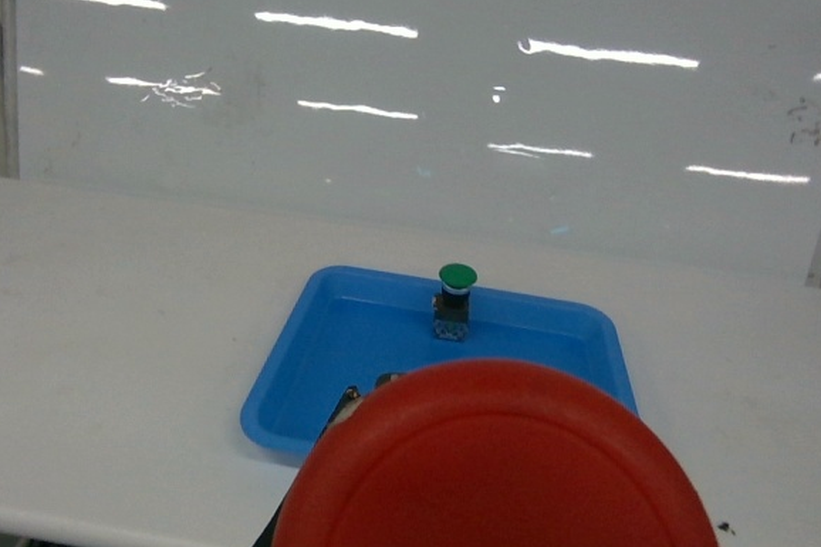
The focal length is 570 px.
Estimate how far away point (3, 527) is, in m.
0.407
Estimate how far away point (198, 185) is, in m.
0.842
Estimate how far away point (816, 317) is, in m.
0.702
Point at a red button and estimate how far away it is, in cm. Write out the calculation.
Pixel: (497, 492)
Edges: (293, 483), (691, 483)
Apparent size = 691 - 293 = 398 px
Real size ≈ 5.2 cm
Depth = focal length × real size / apparent size = 570 × 5.2 / 398 = 7.4 cm
